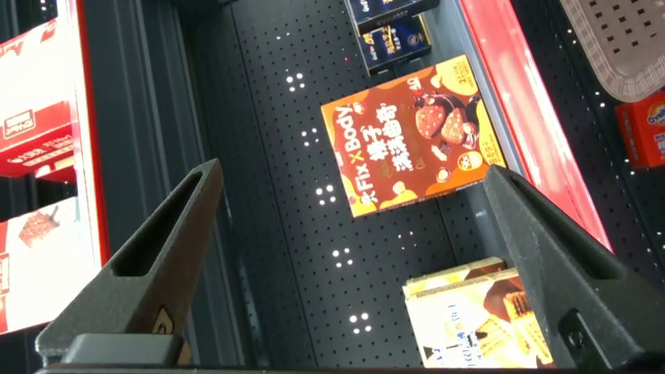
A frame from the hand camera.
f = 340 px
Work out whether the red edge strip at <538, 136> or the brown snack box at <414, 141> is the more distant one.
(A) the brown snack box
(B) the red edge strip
(A)
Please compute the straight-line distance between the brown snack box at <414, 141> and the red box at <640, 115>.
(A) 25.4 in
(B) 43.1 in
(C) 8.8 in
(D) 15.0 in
(D)
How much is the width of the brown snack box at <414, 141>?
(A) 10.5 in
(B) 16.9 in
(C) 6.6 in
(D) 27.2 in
(C)
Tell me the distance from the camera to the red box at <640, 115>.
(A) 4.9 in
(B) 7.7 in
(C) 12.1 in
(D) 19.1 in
(D)
